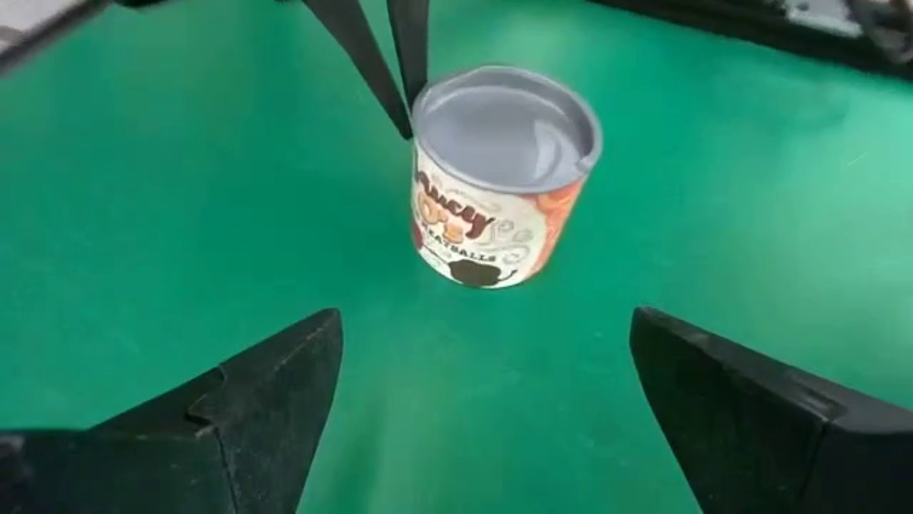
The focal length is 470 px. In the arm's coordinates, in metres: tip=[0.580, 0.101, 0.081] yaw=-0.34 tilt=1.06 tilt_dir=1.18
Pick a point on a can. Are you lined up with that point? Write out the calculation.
Can: pixel (508, 133)
Where the gripper would land if it went straight down: (468, 425)
Gap right in the image ≈ 0.007 m
Gap up in the image ≈ 0.075 m
Image right, in the arm's axes = (cos(yaw), sin(yaw)) = (cos(-0.34), sin(-0.34)) = (0.943, -0.333)
Image up, in the arm's axes = (-sin(yaw), cos(yaw)) = (0.333, 0.943)
Move = gap right × image right + gap up × image up = 0.007 × (0.943, -0.333) + 0.075 × (0.333, 0.943) = (0.032, 0.068) m
Target = tip + move = (0.580, 0.101) + (0.032, 0.068) = (0.612, 0.169) m
Length of the move = √(0.032² + 0.068²) = 0.075 m
Lined up (within 0.02 m)? 0.075 ≥ 0.02, so no
